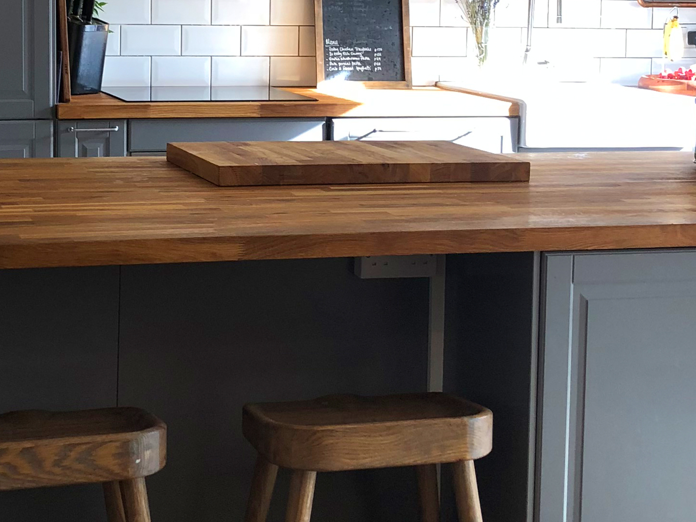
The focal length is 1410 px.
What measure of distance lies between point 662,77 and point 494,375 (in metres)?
3.27

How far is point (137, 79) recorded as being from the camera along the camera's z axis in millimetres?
4892

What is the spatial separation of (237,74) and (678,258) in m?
3.01

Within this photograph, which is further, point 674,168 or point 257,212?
point 674,168

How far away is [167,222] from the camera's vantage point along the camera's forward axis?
2.07 metres

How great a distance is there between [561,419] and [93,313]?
30.5 inches

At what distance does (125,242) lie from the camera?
75.1 inches

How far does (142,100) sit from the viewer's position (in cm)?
431

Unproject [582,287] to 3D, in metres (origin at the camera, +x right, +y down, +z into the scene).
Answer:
(0.36, 0.04, 2.18)

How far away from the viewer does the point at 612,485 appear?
2.25 meters

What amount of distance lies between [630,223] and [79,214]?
0.84 meters

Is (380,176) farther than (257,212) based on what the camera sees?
Yes

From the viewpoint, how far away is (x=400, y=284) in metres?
2.46

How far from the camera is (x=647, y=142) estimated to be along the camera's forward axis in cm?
468

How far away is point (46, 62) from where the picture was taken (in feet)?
13.5

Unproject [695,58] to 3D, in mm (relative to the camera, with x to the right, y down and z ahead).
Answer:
(1305, -758, 5497)

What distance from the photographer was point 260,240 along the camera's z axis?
1.97m

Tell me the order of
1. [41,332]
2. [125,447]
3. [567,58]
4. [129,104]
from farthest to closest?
[567,58]
[129,104]
[41,332]
[125,447]

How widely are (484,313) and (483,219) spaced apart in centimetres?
21

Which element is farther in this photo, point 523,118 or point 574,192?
point 523,118

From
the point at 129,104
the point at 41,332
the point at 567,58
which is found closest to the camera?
the point at 41,332

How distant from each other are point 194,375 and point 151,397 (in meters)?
0.08

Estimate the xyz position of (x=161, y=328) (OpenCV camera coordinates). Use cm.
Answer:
(-31, 11, 235)
